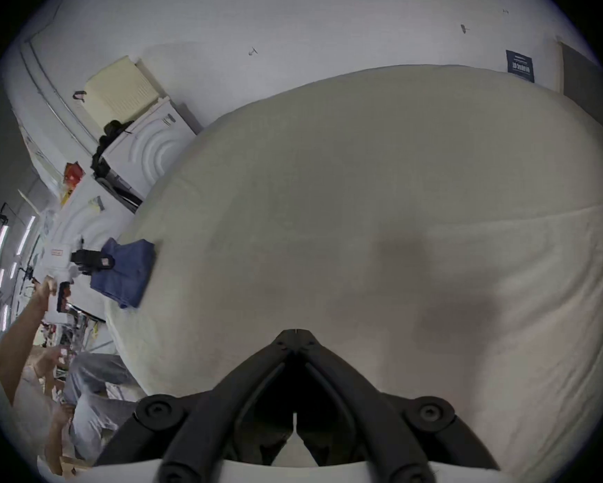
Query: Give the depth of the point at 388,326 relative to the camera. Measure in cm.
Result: 13.8cm
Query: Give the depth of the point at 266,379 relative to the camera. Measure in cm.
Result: 6.2cm
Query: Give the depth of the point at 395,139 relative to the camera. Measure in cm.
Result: 24.9cm
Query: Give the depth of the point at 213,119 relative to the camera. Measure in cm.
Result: 107.2cm
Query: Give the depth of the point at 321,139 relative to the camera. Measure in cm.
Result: 32.1cm
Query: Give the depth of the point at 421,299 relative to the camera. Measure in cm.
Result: 13.7cm
